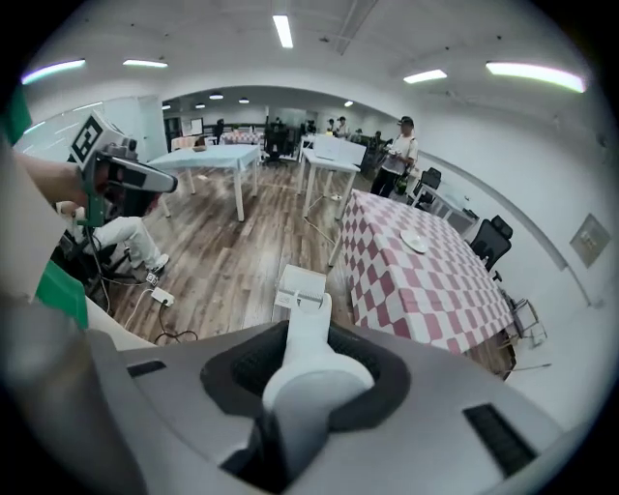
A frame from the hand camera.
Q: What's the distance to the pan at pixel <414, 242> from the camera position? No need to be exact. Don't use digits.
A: Sixty-one centimetres.
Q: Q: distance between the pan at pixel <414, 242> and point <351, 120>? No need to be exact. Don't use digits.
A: Five hundred ninety-one centimetres.
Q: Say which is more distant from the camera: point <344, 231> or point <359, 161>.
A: Point <359, 161>.
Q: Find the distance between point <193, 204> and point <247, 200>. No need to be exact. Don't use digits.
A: Eighty-two centimetres.
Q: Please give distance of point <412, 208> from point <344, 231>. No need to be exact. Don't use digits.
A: Fifty-nine centimetres.
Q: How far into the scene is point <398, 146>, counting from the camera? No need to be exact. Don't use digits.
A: One hundred seventy centimetres.
